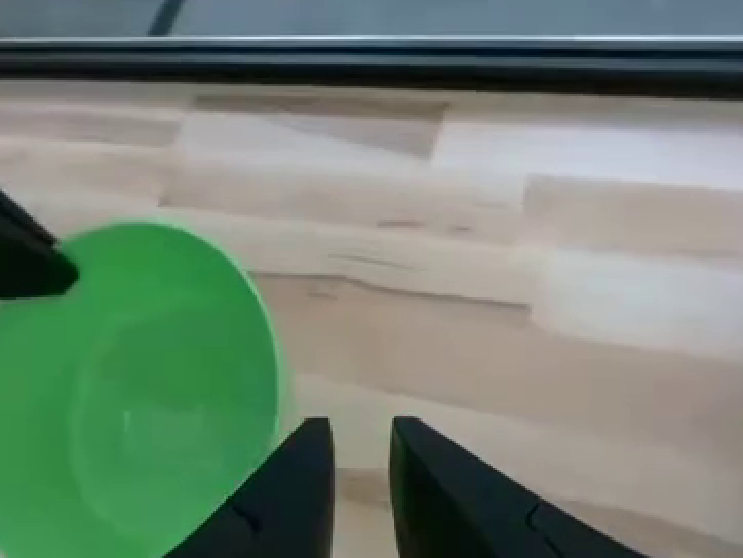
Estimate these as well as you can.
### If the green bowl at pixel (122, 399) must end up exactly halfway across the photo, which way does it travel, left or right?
Right.

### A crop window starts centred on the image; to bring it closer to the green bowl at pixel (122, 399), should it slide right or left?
Left.

